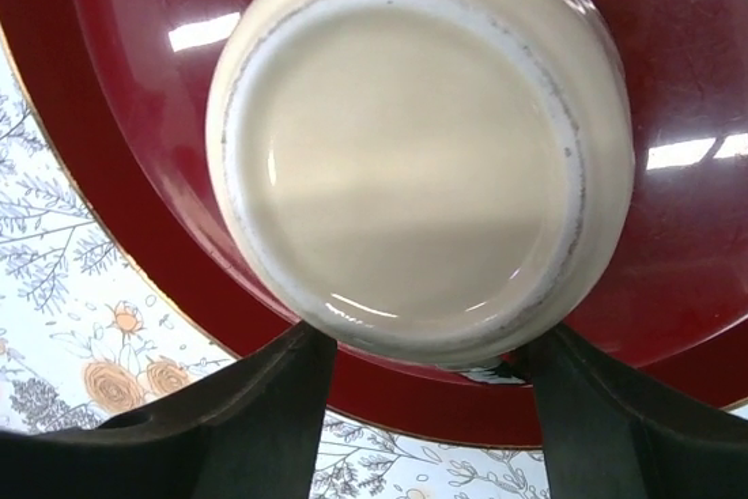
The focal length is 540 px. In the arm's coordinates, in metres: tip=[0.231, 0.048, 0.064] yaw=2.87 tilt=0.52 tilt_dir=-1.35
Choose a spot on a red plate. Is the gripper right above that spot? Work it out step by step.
Red plate: at (739, 21)
Where the gripper would land: (469, 248)
Offset right in the image ~ 0.074 m
Offset up in the image ~ 0.078 m
Image right, in the arm's axes = (cos(yaw), sin(yaw)) = (cos(2.87), sin(2.87)) = (-0.963, 0.268)
Image up, in the arm's axes = (-sin(yaw), cos(yaw)) = (-0.268, -0.963)
Move = offset right * image right + offset up * image up = 0.074 * (-0.963, 0.268) + 0.078 * (-0.268, -0.963) = (-0.092, -0.055) m
New position = tip + move = (0.231, 0.048) + (-0.092, -0.055) = (0.139, -0.007) m
Distance to move = sqrt((-0.092)**2 + (-0.055)**2) = 0.107 m
Lined up (within 0.02 m)? 0.107 >= 0.02, so no
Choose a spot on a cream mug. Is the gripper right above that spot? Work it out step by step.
Cream mug: at (418, 129)
Where the gripper would land: (469, 248)
Offset right in the image ~ 0.007 m (as if seen from straight overhead; perspective puts the point's pixel left of the landing spot)
Offset up in the image ~ 0.059 m
Image right, in the arm's axes = (cos(yaw), sin(yaw)) = (cos(2.87), sin(2.87)) = (-0.963, 0.268)
Image up, in the arm's axes = (-sin(yaw), cos(yaw)) = (-0.268, -0.963)
Move = offset right * image right + offset up * image up = 0.007 * (-0.963, 0.268) + 0.059 * (-0.268, -0.963) = (-0.023, -0.055) m
New position = tip + move = (0.231, 0.048) + (-0.023, -0.055) = (0.208, -0.007) m
Distance to move = sqrt((-0.023)**2 + (-0.055)**2) = 0.060 m
Lined up (within 0.02 m)? 0.060 >= 0.02, so no
